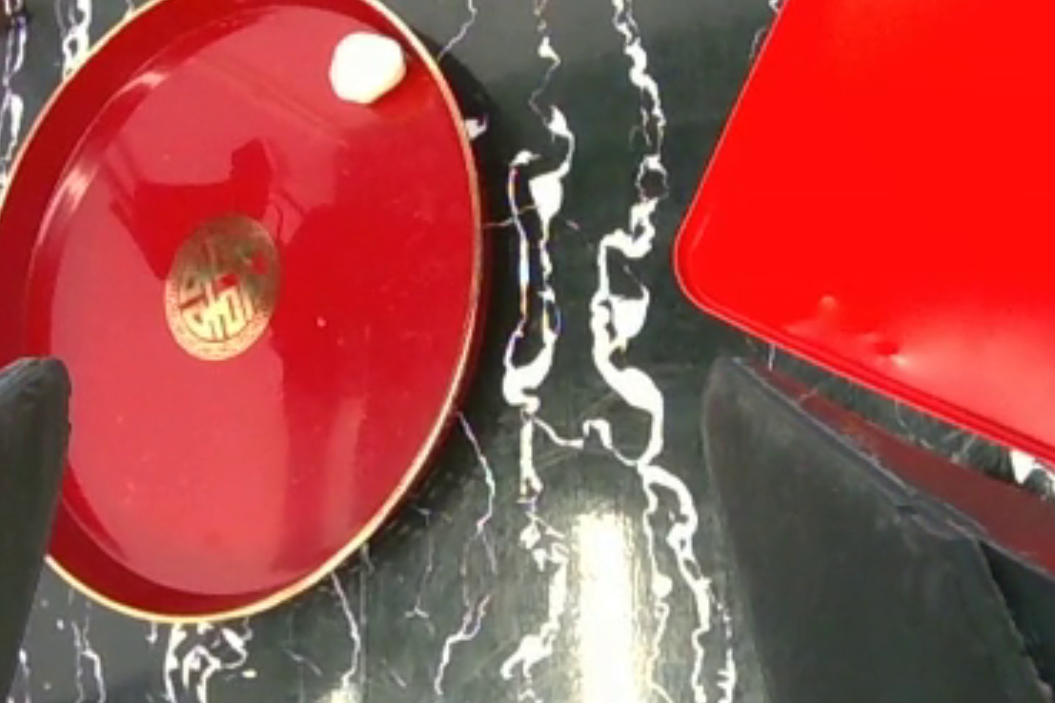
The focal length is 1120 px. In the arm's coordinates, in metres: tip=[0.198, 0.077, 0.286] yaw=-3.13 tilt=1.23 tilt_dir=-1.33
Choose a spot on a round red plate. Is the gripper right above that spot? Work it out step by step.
Round red plate: at (247, 255)
Going straight down, the gripper lands at: (839, 494)
Gap right in the picture ≈ -0.250 m
Gap up in the picture ≈ 0.121 m
Picture right, in the arm's axes = (cos(yaw), sin(yaw)) = (cos(-3.13), sin(-3.13)) = (-1.000, -0.012)
Picture up, in the arm's axes = (-sin(yaw), cos(yaw)) = (0.012, -1.000)
Move = gap right × picture right + gap up × picture up = -0.250 × (-1.000, -0.012) + 0.121 × (0.012, -1.000) = (0.251, -0.118) m
Target = tip + move = (0.198, 0.077) + (0.251, -0.118) = (0.449, -0.041) m
Distance to move = √(0.251² + (-0.118)²) = 0.277 m
Lined up (within 0.02 m)? 0.277 ≥ 0.02, so no
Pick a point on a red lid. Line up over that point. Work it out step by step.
Red lid: at (1002, 187)
Going straight down, the gripper lands at: (839, 494)
Gap right in the picture ≈ 0.062 m
Gap up in the picture ≈ 0.094 m
Picture right, in the arm's axes = (cos(yaw), sin(yaw)) = (cos(-3.13), sin(-3.13)) = (-1.000, -0.012)
Picture up, in the arm's axes = (-sin(yaw), cos(yaw)) = (0.012, -1.000)
Move = gap right × picture right + gap up × picture up = 0.062 × (-1.000, -0.012) + 0.094 × (0.012, -1.000) = (-0.061, -0.095) m
Target = tip + move = (0.198, 0.077) + (-0.061, -0.095) = (0.137, -0.018) m
Distance to move = √((-0.061)² + (-0.095)²) = 0.113 m
Already lined up (within 0.02 m)? 0.113 ≥ 0.02, so no
